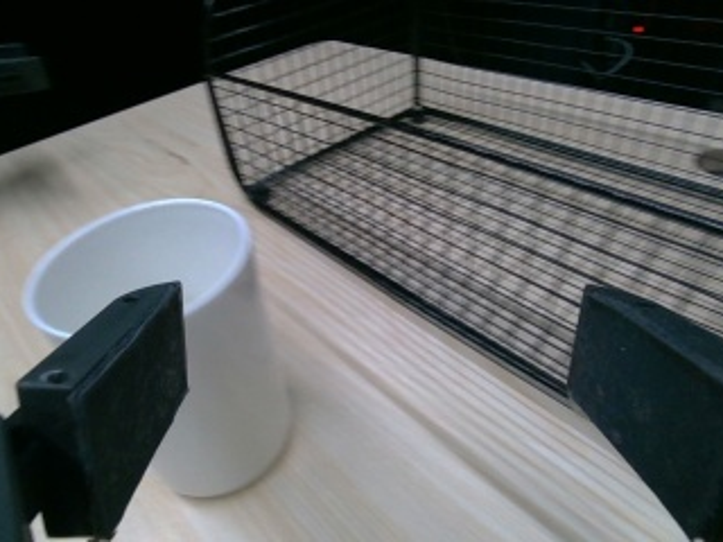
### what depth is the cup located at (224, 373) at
around 157 millimeters

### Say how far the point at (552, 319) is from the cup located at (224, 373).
around 178 millimeters

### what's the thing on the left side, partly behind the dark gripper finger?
a white cup

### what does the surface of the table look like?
it's pale wood with a light grain running through it.

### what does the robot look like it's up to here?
it seems to be reaching in to grasp something on the table, maybe to move it.

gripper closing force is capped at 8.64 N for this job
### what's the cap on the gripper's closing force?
8.64 N

